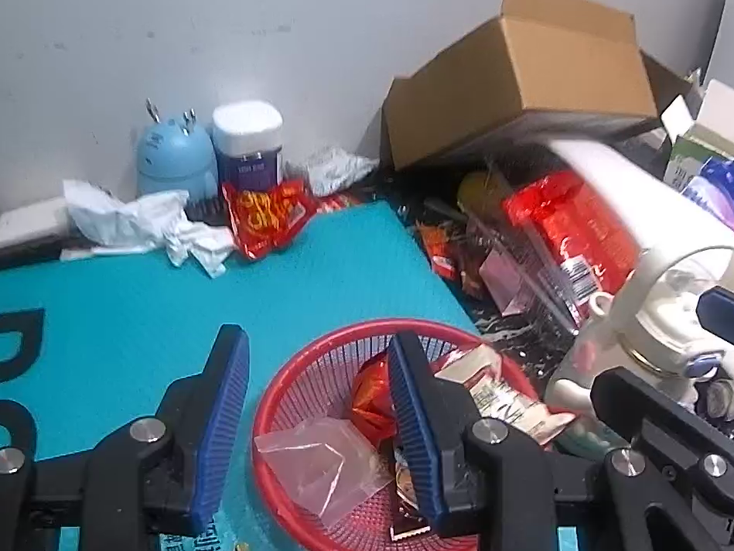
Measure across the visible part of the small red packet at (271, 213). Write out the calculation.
Actual size ~ 8.5 cm
Endpoints: (229, 224), (317, 203)
Apparent size = sqrt((317 - 229)**2 + (224 - 203)**2) = 90 px
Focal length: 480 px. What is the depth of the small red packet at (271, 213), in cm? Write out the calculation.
Distance = focal length * actual size / apparent size = 480 * 8.5 / 90 = 45.3 cm
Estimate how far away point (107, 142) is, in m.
0.473
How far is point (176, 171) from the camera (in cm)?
44.4
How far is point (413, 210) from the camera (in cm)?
52.7
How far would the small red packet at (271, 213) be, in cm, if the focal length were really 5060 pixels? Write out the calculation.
Distance = focal length * actual size / apparent size = 5060 * 8.5 / 90 = 477.9 cm
